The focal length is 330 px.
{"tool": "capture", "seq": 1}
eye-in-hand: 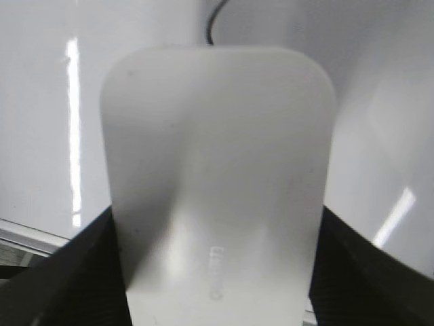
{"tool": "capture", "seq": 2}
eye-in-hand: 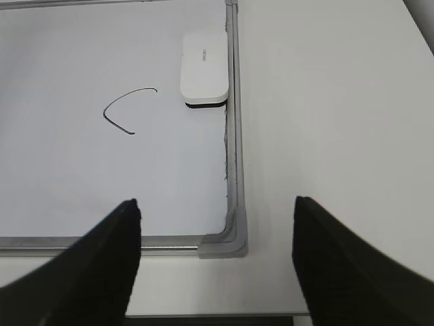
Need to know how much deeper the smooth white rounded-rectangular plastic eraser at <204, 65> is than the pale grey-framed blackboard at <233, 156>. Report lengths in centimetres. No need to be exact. 8 cm
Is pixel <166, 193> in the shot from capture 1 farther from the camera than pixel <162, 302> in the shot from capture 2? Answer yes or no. no
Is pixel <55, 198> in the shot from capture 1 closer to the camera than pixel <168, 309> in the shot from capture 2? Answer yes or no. yes
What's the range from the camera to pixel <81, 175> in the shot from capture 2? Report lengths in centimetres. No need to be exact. 38 cm
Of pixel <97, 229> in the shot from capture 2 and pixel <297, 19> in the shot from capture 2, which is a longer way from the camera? pixel <297, 19> in the shot from capture 2
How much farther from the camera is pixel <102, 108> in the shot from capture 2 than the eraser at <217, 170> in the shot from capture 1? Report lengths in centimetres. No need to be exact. 34 cm
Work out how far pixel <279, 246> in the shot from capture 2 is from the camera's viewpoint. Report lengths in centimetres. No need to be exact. 33 cm
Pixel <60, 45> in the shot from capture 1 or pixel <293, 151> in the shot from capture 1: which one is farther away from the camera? pixel <60, 45> in the shot from capture 1
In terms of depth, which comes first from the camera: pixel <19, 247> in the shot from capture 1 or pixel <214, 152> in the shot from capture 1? pixel <214, 152> in the shot from capture 1
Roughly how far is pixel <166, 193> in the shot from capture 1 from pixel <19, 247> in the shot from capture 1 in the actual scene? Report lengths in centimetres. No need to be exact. 22 cm
